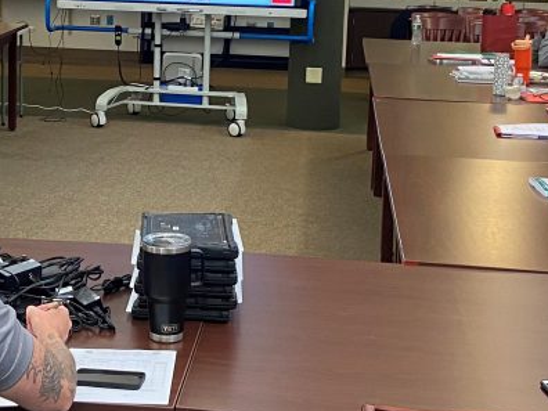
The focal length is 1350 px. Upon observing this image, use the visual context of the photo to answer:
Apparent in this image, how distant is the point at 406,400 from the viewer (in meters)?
2.24

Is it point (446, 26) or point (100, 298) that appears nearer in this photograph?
point (100, 298)

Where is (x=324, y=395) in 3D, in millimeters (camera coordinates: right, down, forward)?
(82, 313, 2248)

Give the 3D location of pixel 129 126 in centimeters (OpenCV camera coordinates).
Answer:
(-106, -58, 983)

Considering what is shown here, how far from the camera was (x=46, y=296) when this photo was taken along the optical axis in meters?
2.61

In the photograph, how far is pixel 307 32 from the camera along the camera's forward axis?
33.0ft

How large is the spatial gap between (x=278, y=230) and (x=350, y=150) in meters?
2.64

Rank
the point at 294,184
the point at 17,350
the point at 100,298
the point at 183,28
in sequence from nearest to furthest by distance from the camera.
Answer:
1. the point at 17,350
2. the point at 100,298
3. the point at 294,184
4. the point at 183,28

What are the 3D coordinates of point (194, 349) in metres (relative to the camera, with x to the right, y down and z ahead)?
(-0.15, 0.26, 2.46)

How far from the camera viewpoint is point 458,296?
2884mm

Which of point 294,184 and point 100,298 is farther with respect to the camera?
point 294,184

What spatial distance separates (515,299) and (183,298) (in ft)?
2.53

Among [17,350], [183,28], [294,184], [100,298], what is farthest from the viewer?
[183,28]

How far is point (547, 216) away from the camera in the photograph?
3793 mm

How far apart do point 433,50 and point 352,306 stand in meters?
6.62

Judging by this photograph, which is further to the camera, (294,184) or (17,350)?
(294,184)

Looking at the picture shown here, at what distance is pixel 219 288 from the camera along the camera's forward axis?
2.60 metres

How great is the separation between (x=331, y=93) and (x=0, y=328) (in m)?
8.34

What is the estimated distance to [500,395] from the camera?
7.48ft

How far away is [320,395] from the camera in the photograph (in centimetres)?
225

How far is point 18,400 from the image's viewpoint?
2029 millimetres

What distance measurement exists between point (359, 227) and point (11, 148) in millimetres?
2886

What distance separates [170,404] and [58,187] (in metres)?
5.44
